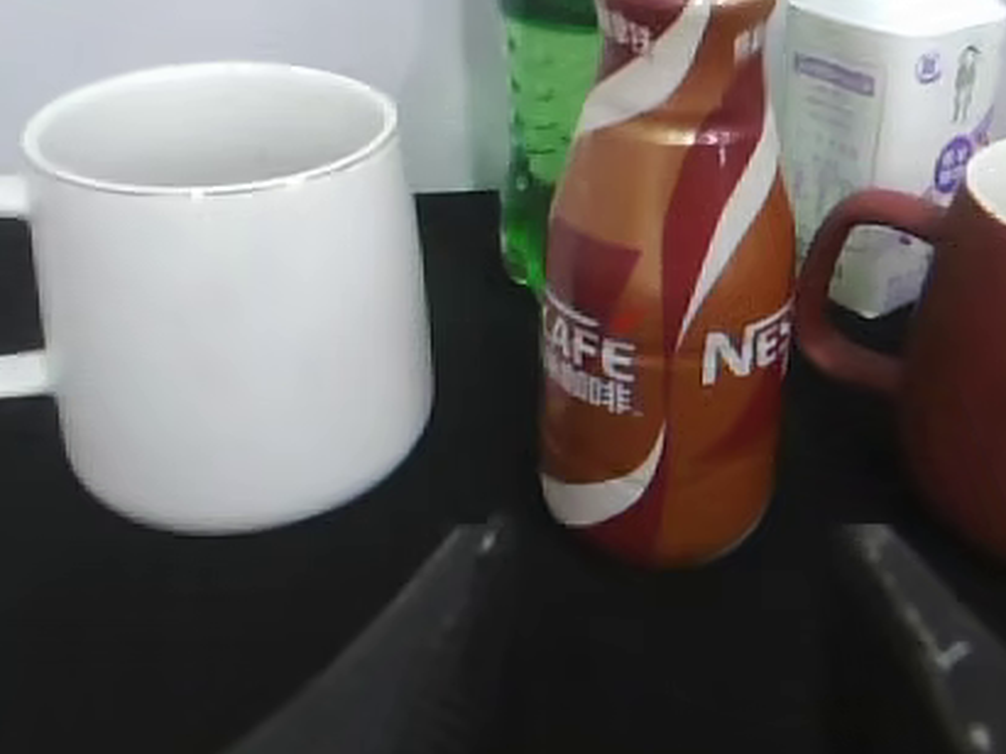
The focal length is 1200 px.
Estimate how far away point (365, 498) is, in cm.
29.0
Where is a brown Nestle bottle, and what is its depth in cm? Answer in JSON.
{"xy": [671, 209], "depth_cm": 23.7}
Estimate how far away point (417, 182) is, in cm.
44.9
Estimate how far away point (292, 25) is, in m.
0.414
